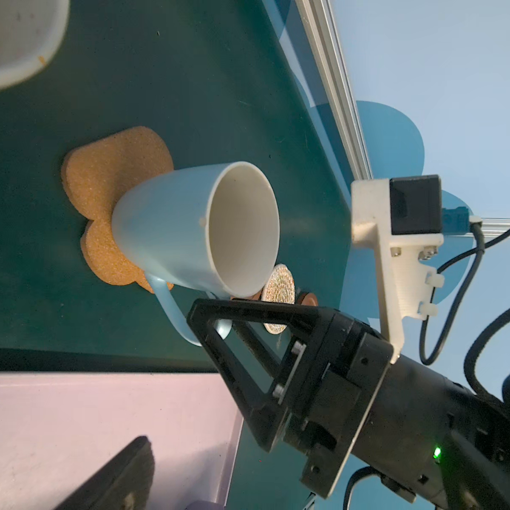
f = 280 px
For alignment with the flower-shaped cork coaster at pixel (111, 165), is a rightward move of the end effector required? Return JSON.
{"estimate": false}

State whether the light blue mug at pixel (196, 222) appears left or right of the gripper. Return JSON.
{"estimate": "left"}

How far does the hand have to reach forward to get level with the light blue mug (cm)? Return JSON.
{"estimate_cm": 9.1}

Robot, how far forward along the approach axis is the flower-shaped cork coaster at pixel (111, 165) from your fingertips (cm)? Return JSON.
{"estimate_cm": 15.5}

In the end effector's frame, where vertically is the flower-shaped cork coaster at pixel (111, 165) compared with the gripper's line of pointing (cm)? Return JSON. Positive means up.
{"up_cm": 6.5}

